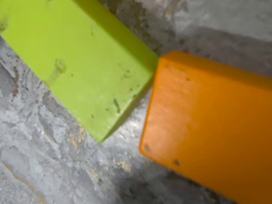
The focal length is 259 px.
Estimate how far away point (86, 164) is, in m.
0.107
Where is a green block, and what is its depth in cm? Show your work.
Position in the image: (68, 42)
Opposite edges: (34, 73), (99, 3)
Size in pixels = sqrt((99 - 34)**2 + (73 - 3)**2) = 96 px
True size ~ 3.1 cm
Distance = focal length * true size / size in pixels = 259 * 3.1 / 96 = 8.4 cm
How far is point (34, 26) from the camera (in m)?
0.086
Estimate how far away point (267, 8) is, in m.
0.065
